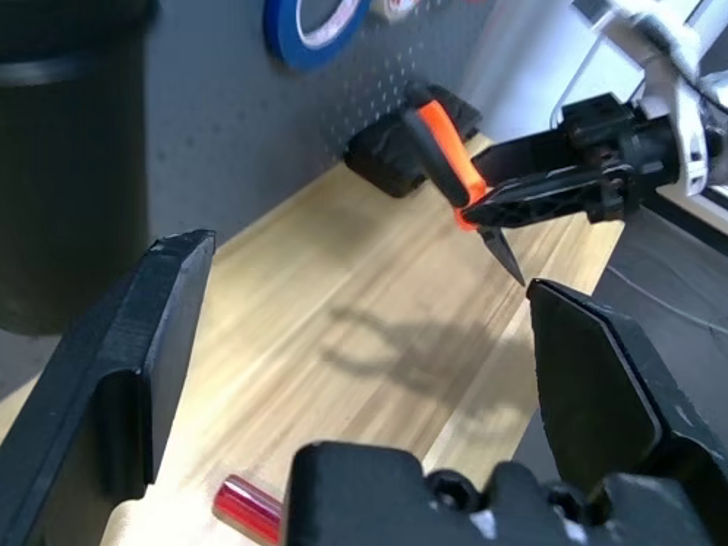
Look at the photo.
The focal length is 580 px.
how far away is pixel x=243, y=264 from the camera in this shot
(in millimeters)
494 mm
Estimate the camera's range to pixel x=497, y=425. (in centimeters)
43.1 cm
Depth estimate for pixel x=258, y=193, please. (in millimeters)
460 mm
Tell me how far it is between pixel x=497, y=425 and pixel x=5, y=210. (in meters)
0.367 m
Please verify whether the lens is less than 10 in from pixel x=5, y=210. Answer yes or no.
yes
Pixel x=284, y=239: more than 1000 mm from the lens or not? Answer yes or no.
no
